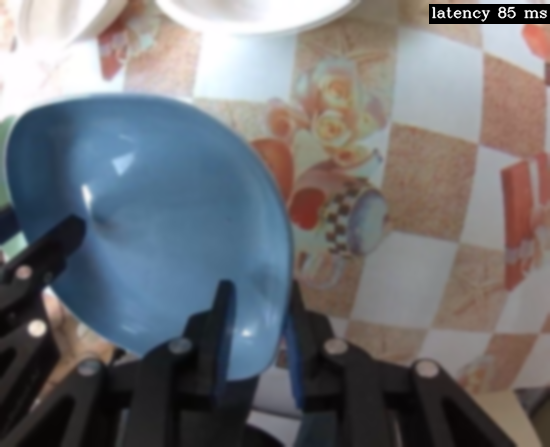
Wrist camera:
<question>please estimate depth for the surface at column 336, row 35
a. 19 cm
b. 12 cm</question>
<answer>a. 19 cm</answer>
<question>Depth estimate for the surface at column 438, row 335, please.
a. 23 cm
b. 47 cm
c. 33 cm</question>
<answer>a. 23 cm</answer>
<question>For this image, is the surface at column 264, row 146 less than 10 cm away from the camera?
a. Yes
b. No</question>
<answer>b. No</answer>
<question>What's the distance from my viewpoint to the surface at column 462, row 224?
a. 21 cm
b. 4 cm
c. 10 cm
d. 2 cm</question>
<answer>a. 21 cm</answer>
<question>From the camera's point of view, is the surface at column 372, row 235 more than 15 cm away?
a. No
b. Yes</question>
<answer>b. Yes</answer>
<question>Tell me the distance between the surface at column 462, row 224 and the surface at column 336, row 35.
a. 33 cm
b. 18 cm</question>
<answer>b. 18 cm</answer>
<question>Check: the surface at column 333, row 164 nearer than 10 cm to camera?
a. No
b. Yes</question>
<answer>a. No</answer>
